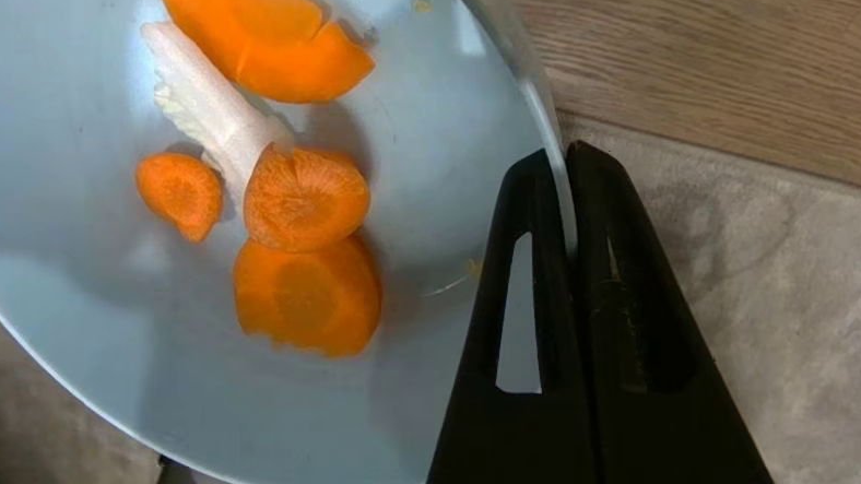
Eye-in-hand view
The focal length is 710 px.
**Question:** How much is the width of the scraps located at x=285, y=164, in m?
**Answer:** 0.023 m

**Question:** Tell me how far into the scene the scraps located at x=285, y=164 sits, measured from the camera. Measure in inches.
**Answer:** 5.5 in

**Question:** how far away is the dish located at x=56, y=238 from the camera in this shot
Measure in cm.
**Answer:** 13.9 cm

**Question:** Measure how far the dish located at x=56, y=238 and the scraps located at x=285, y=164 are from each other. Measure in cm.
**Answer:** 4.8 cm

